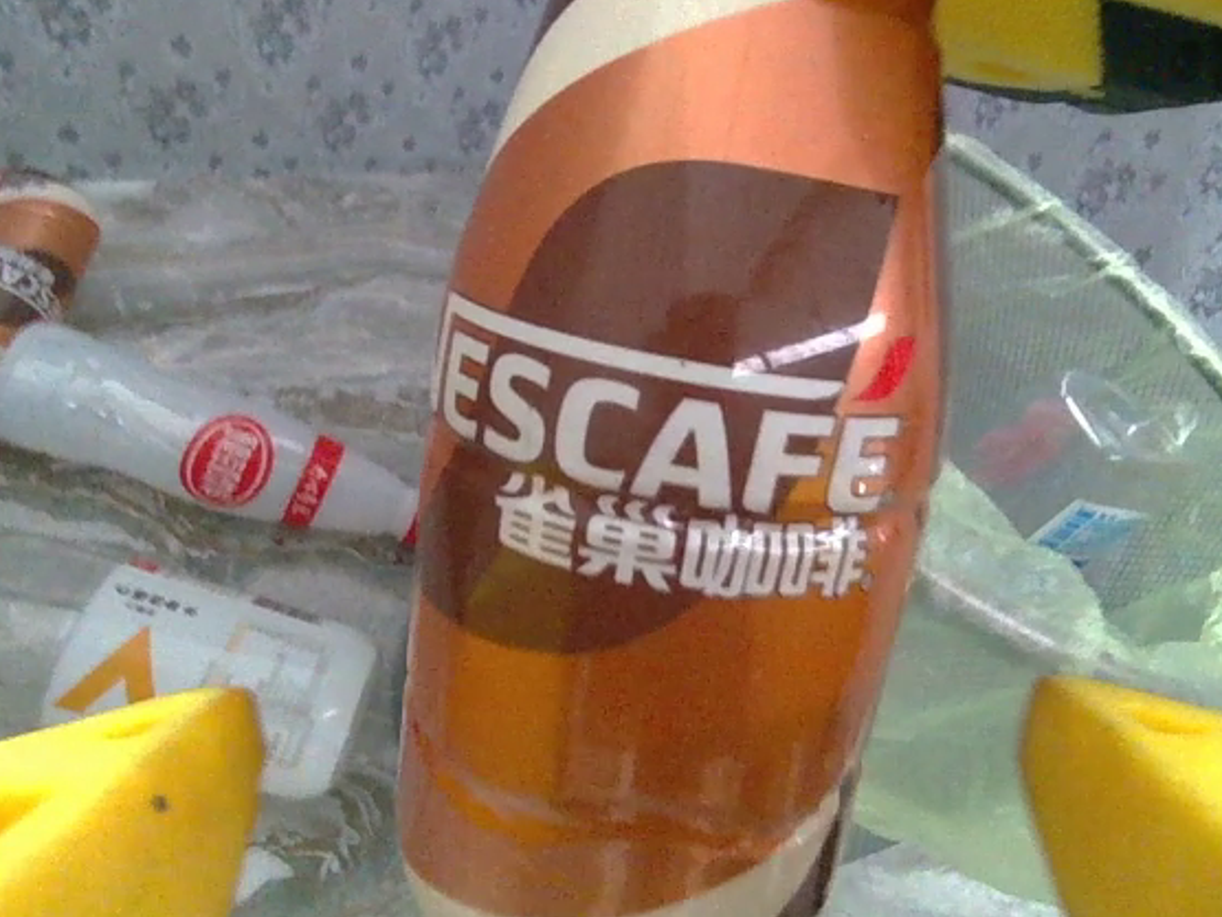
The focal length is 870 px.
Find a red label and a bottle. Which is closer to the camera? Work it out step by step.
Red label: pixel (229, 456), depth: about 38.6 cm
Bottle: pixel (689, 368), depth: about 7.3 cm
Depths: 7.3 < 38.6
Closer: bottle
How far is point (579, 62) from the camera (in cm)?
7.7
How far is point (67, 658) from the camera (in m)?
0.29
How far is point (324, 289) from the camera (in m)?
0.55
